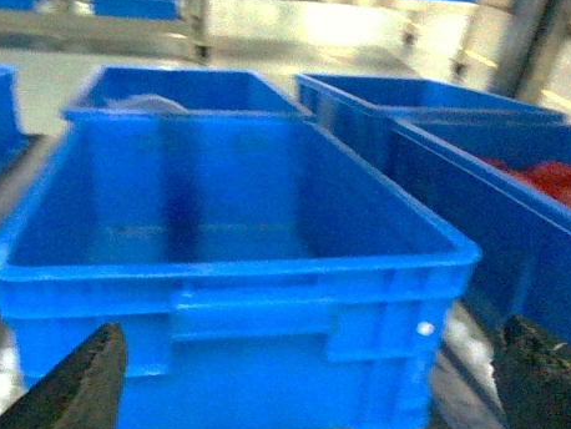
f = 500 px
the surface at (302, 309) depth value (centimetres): 30.5
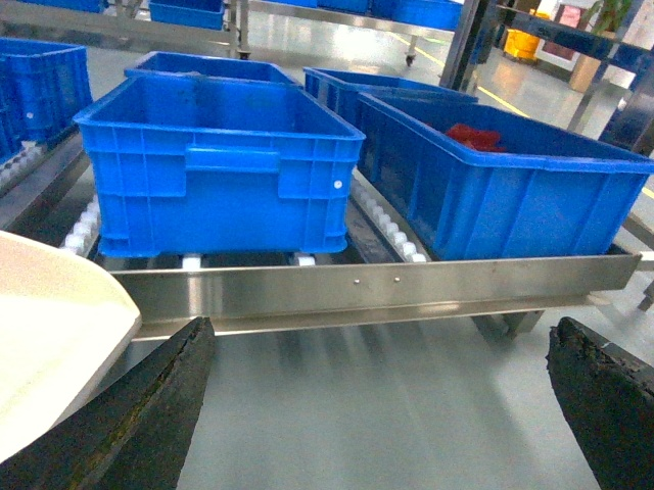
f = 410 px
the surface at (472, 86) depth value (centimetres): 121.4
